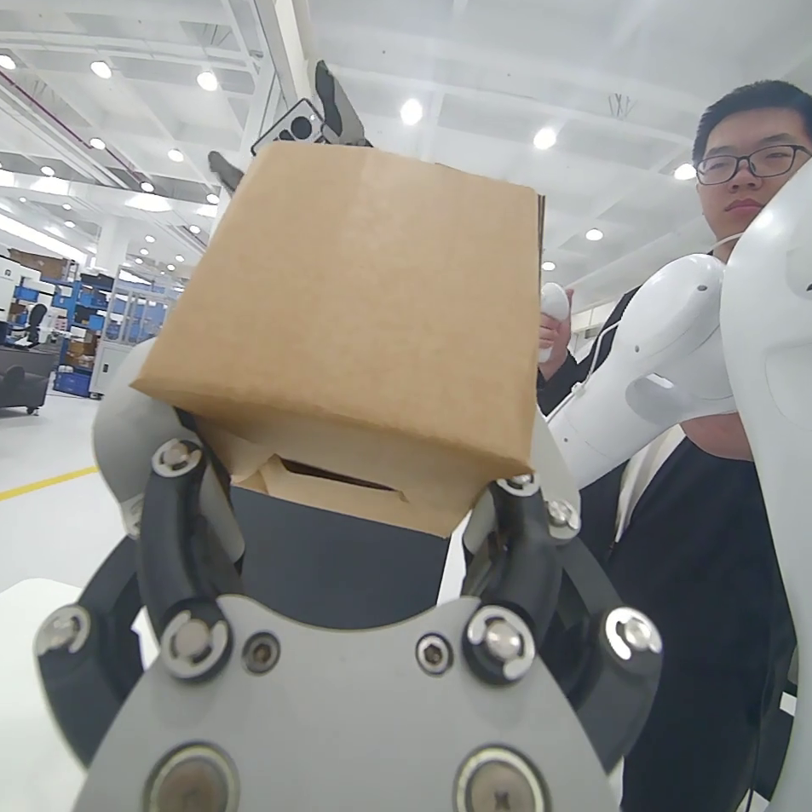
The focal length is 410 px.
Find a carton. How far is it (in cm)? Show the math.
Position in the image: (349, 339)
Edges: (186, 288), (535, 375)
Apparent size = √((535 − 186)² + (375 − 288)²) = 360 px
Real size ≈ 8.2 cm
Depth = focal length × real size / apparent size = 410 × 8.2 / 360 = 9.3 cm
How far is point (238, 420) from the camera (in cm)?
9.2
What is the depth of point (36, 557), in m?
1.770
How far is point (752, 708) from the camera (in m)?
0.454
